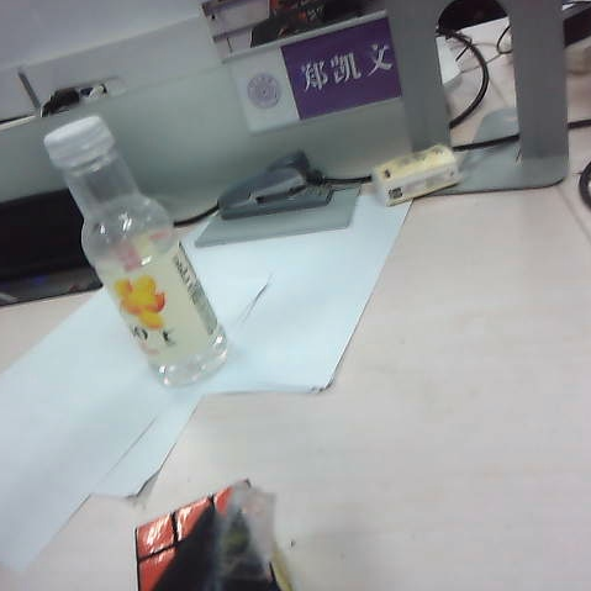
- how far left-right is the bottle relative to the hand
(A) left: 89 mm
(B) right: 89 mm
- (A) left: 89 mm
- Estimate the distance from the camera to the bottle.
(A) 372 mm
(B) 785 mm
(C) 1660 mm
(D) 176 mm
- (A) 372 mm
